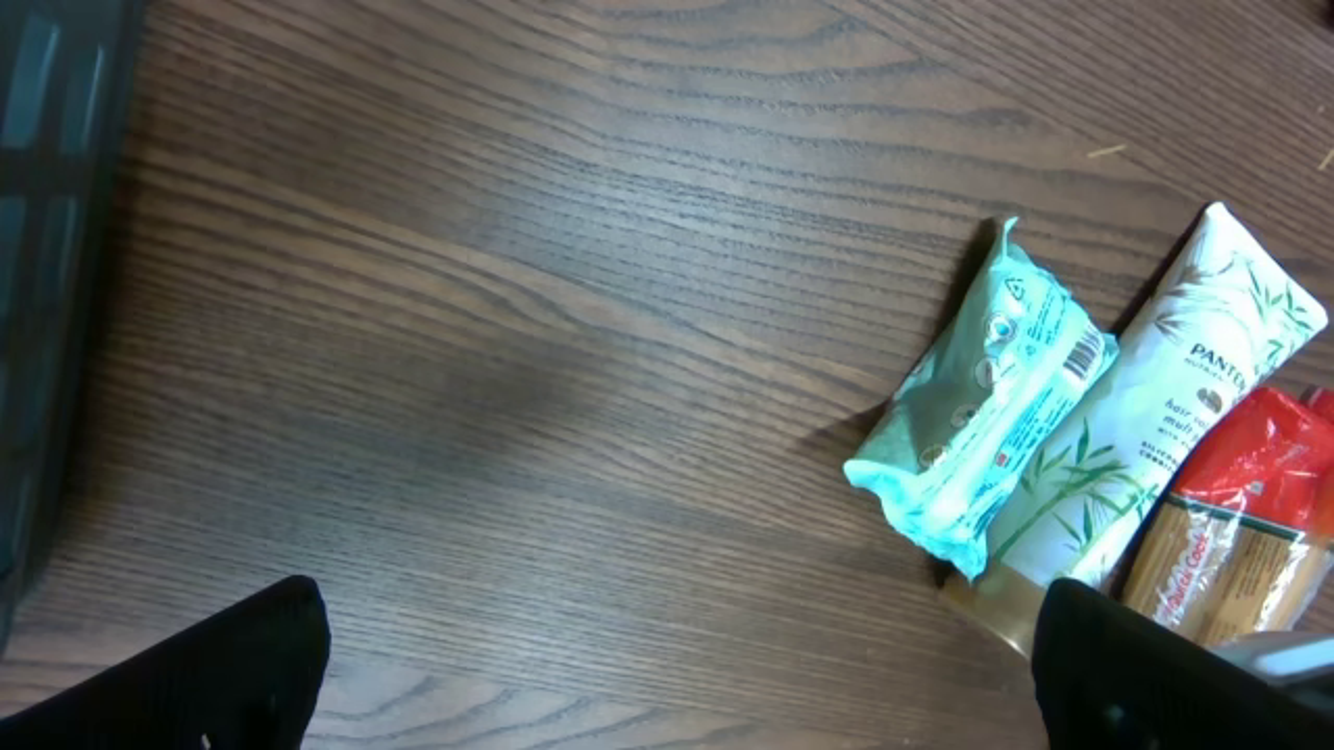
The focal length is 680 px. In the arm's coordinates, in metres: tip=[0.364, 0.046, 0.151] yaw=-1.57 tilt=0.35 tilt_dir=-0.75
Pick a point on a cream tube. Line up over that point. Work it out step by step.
Cream tube: pixel (1224, 321)
Where the gripper would land: (561, 380)
Offset right in the image: about 0.281 m
Offset up in the image: about 0.020 m
Image right, in the arm's axes = (cos(yaw), sin(yaw)) = (cos(-1.57), sin(-1.57)) = (0.001, -1.000)
Image up, in the arm's axes = (-sin(yaw), cos(yaw)) = (1.000, 0.001)
Move = offset right * image right + offset up * image up = 0.281 * (0.001, -1.000) + 0.020 * (1.000, 0.001) = (0.020, -0.281) m
New position = tip + move = (0.364, 0.046) + (0.020, -0.281) = (0.384, -0.235) m
Distance to move = sqrt(0.020^2 + (-0.281)^2) = 0.282 m
Already lined up (within 0.02 m)? 0.282 >= 0.02, so no
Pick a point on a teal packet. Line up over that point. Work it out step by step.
Teal packet: pixel (1003, 376)
Where the gripper would land: (561, 380)
Offset right in the image: about 0.166 m
Offset up in the image: about 0.001 m
Image right, in the arm's axes = (cos(yaw), sin(yaw)) = (cos(-1.57), sin(-1.57)) = (0.001, -1.000)
Image up, in the arm's axes = (-sin(yaw), cos(yaw)) = (1.000, 0.001)
Move = offset right * image right + offset up * image up = 0.166 * (0.001, -1.000) + 0.001 * (1.000, 0.001) = (0.001, -0.166) m
New position = tip + move = (0.364, 0.046) + (0.001, -0.166) = (0.365, -0.120) m
Distance to move = sqrt(0.001^2 + (-0.166)^2) = 0.166 m
Already lined up (within 0.02 m)? 0.166 >= 0.02, so no
